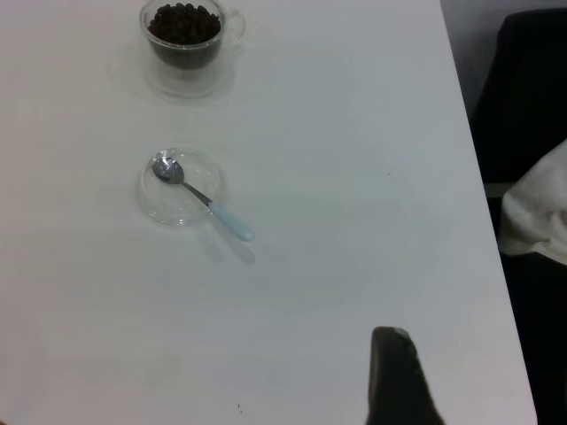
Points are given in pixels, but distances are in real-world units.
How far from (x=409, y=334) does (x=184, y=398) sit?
202 millimetres

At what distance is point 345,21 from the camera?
682 mm

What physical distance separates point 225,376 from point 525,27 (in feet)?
2.175

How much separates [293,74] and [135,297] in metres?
0.316

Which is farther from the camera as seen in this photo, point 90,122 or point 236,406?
point 90,122

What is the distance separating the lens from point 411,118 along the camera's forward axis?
61.1cm

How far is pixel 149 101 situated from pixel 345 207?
0.242 meters

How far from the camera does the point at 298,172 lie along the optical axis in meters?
0.559

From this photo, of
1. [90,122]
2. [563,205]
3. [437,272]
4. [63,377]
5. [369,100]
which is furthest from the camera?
[563,205]

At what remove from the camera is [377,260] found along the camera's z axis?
0.516 m

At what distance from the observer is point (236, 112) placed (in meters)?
0.591

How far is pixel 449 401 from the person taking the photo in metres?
0.456

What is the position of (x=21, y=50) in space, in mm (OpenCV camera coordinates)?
(-285, -186, 604)

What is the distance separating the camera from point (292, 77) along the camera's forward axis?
0.625 m

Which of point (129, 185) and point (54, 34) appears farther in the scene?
point (54, 34)

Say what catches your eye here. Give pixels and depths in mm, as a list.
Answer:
- dark furnishing (532, 106): 906 mm

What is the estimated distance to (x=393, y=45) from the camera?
669 mm

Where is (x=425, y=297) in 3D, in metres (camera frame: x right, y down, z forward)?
(0.136, 0.074, 0.502)
